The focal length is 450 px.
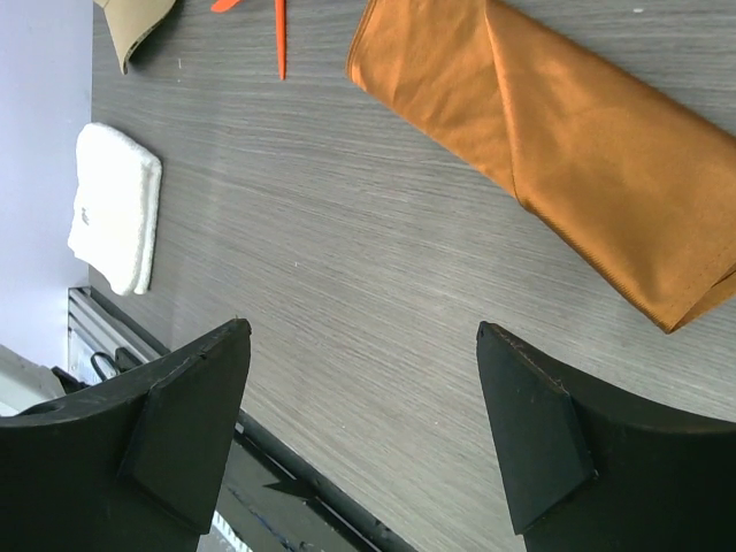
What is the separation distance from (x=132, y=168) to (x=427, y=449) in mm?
453

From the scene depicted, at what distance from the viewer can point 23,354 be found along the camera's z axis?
748mm

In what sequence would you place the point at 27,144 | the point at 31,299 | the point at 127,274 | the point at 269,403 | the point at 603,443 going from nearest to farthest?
1. the point at 603,443
2. the point at 269,403
3. the point at 127,274
4. the point at 27,144
5. the point at 31,299

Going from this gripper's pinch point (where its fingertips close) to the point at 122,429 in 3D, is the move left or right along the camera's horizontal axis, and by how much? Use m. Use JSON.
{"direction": "left", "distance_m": 0.038}

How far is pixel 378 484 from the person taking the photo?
357mm

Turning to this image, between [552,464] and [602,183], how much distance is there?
17.3cm

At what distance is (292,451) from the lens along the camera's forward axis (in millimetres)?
435

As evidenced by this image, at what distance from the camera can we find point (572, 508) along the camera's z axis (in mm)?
80

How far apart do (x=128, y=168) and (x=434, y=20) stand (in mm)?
417

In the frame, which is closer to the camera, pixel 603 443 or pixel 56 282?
pixel 603 443

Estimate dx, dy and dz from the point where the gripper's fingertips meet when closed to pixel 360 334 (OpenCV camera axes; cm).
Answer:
(-0.4, 2.8, 20.5)

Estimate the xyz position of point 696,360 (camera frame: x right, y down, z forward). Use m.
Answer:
(0.159, 0.042, 0.217)

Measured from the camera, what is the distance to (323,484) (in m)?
0.41

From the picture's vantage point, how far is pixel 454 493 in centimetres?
31.2

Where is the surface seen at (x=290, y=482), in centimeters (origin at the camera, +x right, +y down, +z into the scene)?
(-7.8, 20.3, 43.9)

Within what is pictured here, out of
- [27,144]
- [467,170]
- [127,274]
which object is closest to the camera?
[467,170]

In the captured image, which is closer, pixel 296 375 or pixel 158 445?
pixel 158 445

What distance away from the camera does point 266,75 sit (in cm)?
39.7

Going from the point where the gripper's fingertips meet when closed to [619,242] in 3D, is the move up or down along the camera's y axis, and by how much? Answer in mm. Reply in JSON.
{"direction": "up", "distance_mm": 34}

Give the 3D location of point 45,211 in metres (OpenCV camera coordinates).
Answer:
(-0.507, -0.101, 0.696)

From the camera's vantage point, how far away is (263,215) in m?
0.42

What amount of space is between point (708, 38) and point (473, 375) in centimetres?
21.5

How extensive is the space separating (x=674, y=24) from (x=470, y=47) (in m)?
0.10

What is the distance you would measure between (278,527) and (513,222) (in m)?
0.38

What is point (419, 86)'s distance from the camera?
0.926 feet

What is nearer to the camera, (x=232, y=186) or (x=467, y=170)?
(x=467, y=170)

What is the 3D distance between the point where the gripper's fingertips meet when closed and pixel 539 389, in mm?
67
